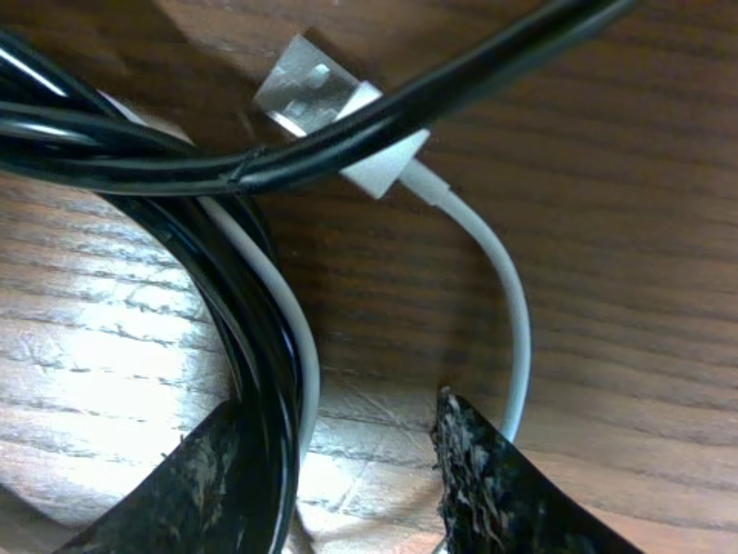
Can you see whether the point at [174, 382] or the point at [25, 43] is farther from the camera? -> Between the point at [174, 382] and the point at [25, 43], the object deeper in the scene is the point at [174, 382].
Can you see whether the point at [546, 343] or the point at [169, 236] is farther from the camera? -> Between the point at [546, 343] and the point at [169, 236], the object deeper in the scene is the point at [546, 343].
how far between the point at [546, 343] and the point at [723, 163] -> The distance from the point at [546, 343] to the point at [723, 163] is 4 centimeters.
